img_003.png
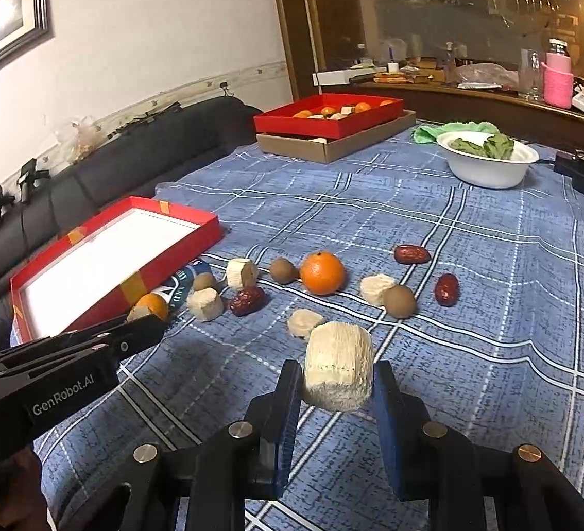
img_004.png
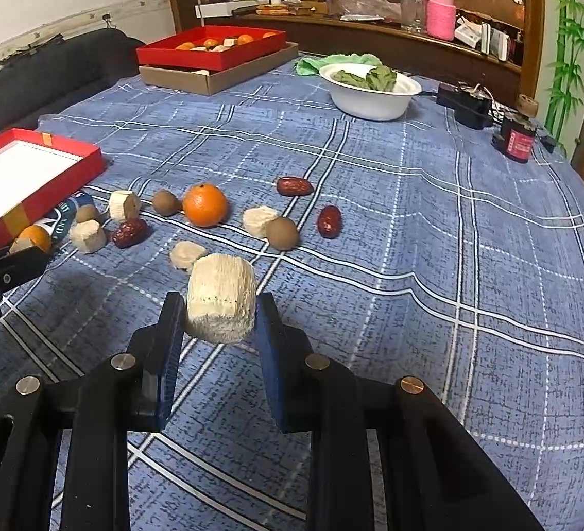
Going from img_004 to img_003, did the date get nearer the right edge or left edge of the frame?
right edge
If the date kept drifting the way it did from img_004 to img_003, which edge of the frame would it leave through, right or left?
right
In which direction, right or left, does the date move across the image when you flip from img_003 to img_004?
left
